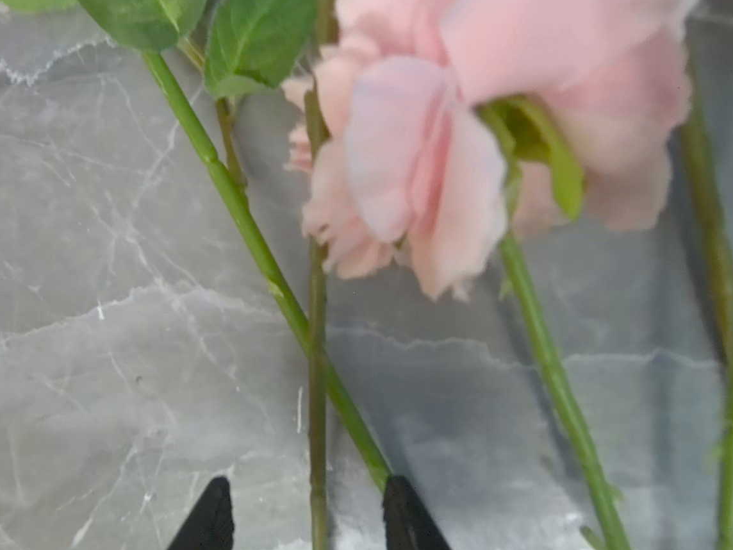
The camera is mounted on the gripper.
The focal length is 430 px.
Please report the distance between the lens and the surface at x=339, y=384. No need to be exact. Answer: 12 cm
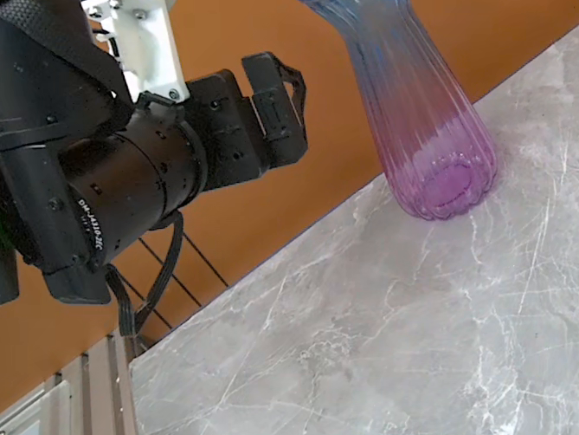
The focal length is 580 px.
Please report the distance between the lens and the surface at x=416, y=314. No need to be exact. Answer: 46 cm
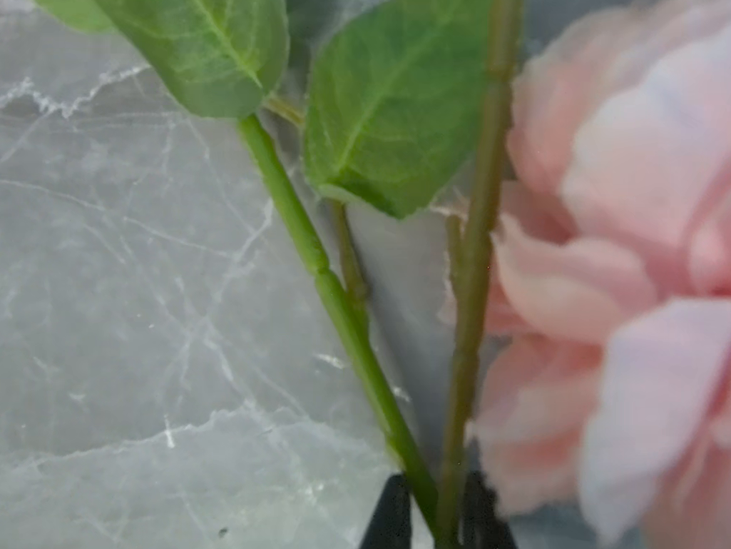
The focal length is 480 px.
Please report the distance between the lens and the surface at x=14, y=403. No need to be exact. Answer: 14 cm
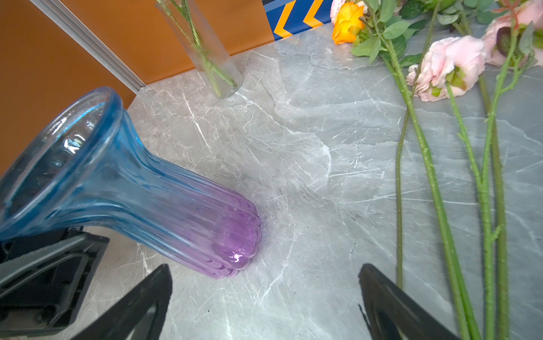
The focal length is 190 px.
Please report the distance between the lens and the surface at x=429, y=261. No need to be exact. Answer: 19 cm
